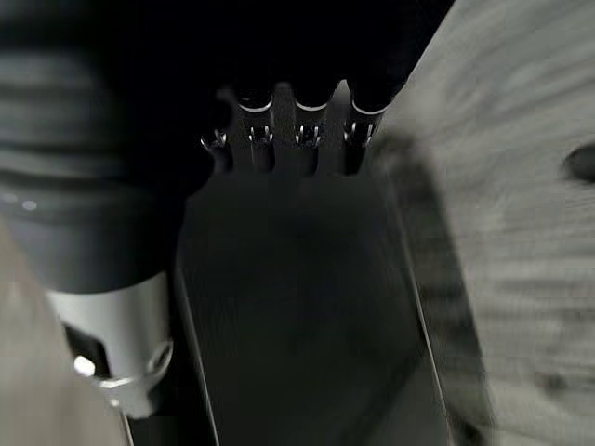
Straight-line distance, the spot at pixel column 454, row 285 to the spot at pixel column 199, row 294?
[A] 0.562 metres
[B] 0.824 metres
A
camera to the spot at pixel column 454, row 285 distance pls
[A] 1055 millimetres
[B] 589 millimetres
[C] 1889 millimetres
B
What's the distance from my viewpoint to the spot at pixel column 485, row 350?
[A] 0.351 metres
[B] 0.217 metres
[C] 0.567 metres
C
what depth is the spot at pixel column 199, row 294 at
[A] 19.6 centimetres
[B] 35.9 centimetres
A
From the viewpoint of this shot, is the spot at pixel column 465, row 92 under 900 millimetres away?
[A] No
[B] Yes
B
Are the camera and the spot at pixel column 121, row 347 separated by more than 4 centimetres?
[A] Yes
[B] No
A
